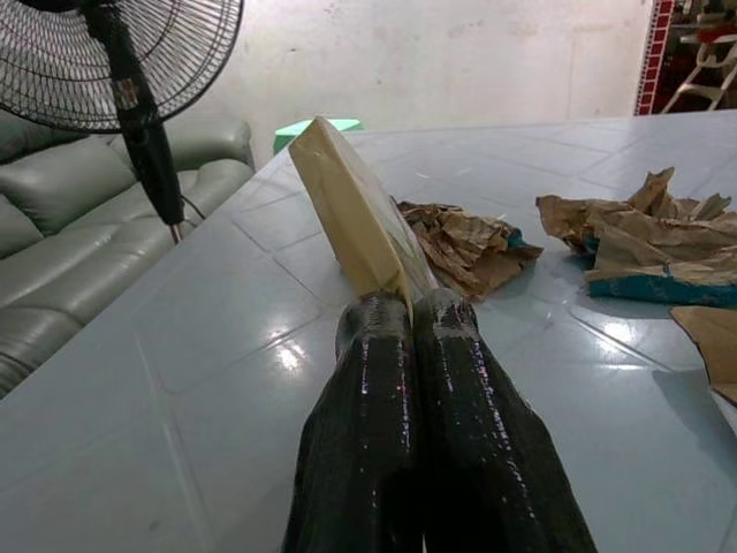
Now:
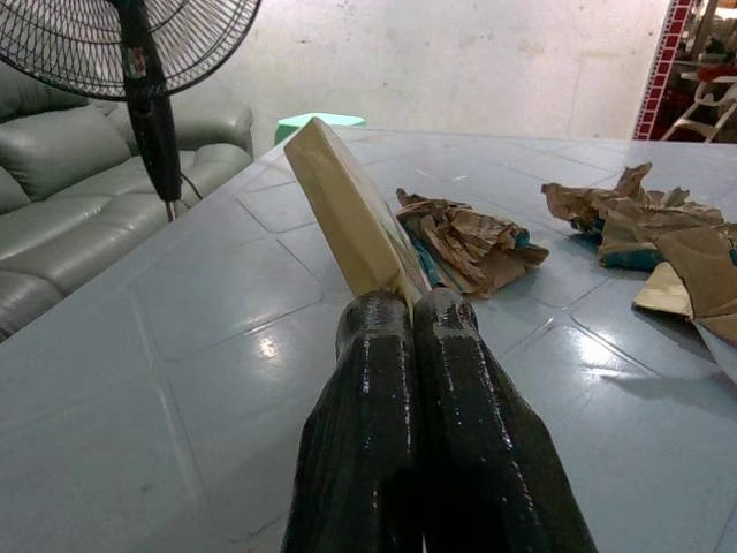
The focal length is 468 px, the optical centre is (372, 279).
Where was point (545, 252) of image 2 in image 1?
[539, 250]
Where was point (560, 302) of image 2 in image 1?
[558, 297]
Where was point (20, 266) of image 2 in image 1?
[37, 302]
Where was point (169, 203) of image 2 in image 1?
[173, 226]
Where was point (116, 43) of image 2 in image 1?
[106, 77]
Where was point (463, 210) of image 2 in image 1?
[453, 213]
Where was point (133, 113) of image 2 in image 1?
[129, 143]
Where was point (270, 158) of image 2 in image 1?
[266, 173]
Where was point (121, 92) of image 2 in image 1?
[115, 125]
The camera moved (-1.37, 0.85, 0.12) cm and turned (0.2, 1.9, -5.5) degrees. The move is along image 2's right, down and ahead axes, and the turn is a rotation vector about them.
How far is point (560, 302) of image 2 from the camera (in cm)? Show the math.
Same point in image 1: (558, 297)
Lens distortion: small
Corrected for the turn = (558, 297) rotated by (-0.2, -1.9, 5.5) degrees = (538, 315)
Shift in x = 538 - 560 = -22 px
Pixels from centre = 538 - 372 = 166 px
Depth = (focal length * move right - pixels from centre * move ahead) / shift = (468 * (-1.37) - 166 * 0.12) / (-22) = (-641.16 - 19.92) / (-22) = -661.08 / (-22) = 30.0 cm
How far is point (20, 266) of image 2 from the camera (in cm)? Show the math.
Same point in image 1: (37, 302)
Lens distortion: small
Corrected for the turn = (37, 302) rotated by (-0.2, -1.9, 5.5) degrees = (12, 270)
Shift in x = 12 - 20 = -8 px, too small to triangulate
Depth by eye: about 94.1 cm
